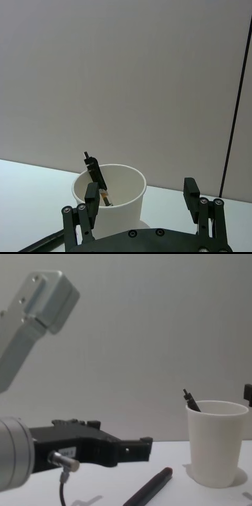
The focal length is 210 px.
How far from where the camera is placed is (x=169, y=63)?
1.064ft

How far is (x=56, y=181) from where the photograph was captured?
0.44 meters

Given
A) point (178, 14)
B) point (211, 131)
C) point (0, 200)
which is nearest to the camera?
point (178, 14)

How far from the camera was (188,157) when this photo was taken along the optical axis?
14.54 inches

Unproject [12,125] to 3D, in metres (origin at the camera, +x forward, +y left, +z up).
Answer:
(0.479, 0.255, 0.001)

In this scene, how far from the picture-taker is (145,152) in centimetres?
39.5

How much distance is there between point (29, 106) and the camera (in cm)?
44.5

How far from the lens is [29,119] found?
0.46 meters

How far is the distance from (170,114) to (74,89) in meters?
0.18

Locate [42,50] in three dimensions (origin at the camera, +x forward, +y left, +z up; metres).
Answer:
(0.389, 0.154, 0.140)

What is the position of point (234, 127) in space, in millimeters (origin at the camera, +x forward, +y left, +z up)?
(325, -175, -2)

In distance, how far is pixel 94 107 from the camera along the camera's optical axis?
1.299ft

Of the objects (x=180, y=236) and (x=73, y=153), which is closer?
(x=180, y=236)

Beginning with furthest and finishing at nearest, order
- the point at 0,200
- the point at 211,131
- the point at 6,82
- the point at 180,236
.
the point at 6,82 > the point at 0,200 > the point at 211,131 > the point at 180,236

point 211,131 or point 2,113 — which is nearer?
point 211,131

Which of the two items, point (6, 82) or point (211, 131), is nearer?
point (211, 131)

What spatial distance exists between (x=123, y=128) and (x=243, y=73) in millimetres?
219

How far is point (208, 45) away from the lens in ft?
0.98

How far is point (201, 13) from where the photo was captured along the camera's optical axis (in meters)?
0.29

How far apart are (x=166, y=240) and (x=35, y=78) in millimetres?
404

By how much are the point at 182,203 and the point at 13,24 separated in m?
0.45

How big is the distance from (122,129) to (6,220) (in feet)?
0.81
